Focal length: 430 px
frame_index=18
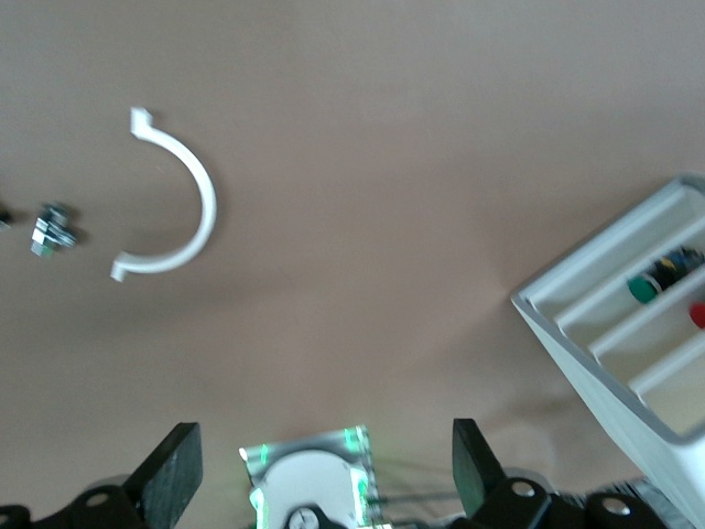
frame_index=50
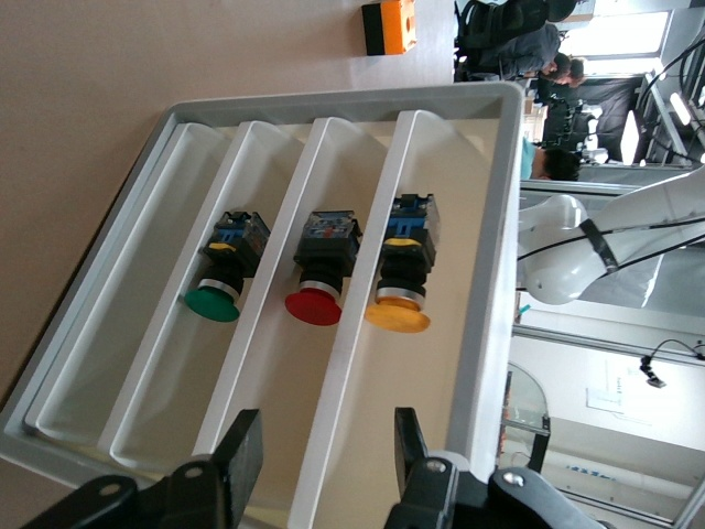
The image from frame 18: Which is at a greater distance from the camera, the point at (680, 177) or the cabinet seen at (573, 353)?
The point at (680, 177).
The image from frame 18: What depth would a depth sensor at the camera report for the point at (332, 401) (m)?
0.638m from the camera.
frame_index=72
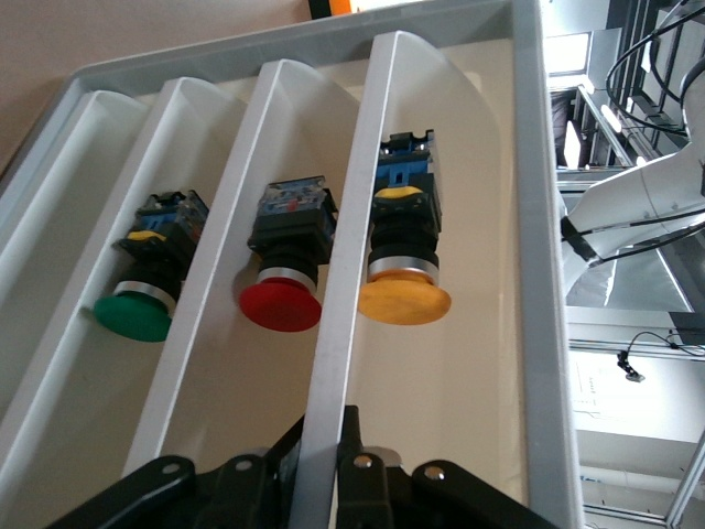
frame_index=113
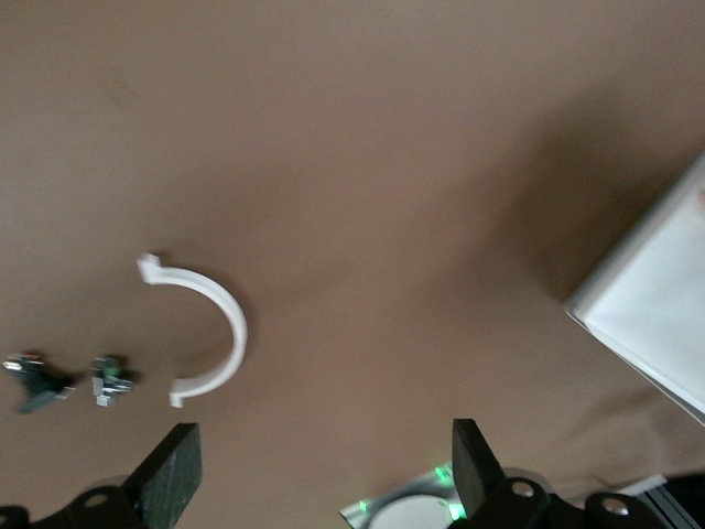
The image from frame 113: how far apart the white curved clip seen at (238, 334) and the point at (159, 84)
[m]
Around 0.274m.
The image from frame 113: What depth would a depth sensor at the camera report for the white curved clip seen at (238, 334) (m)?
It's 0.500m away.
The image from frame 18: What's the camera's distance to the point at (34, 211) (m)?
The camera is 0.472m from the point at (34, 211).
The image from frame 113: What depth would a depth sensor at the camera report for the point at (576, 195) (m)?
The point at (576, 195) sits about 0.497m away.
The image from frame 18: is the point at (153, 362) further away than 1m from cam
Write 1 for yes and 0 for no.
0
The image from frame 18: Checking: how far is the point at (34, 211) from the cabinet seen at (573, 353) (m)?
Looks like 0.623m.
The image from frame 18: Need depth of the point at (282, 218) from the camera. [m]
Close to 0.515m.
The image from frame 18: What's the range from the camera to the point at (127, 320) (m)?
Close to 0.540m.
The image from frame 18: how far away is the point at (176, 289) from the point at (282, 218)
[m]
It comes to 0.162m.
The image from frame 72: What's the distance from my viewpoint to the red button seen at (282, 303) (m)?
Maybe 0.196m.
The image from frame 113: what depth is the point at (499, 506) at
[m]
It's about 0.098m away.
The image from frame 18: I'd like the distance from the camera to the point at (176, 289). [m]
It's roughly 0.533m from the lens.
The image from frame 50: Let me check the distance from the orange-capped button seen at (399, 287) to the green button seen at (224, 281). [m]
Just about 0.128m.
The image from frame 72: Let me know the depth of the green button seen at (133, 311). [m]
That's 0.206m.
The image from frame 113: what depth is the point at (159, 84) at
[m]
The point at (159, 84) sits about 0.394m away.
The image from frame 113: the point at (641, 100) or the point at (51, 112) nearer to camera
The nearer one is the point at (51, 112).
